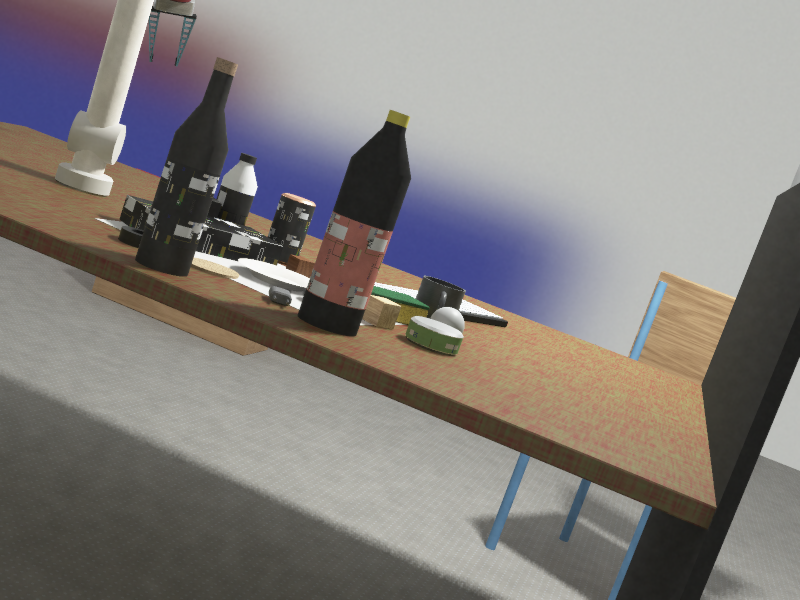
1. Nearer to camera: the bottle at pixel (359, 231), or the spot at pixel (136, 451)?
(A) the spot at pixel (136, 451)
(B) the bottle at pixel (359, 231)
B
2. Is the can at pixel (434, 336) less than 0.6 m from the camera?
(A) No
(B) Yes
A
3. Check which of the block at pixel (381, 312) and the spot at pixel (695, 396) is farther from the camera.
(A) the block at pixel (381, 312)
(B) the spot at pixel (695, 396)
B
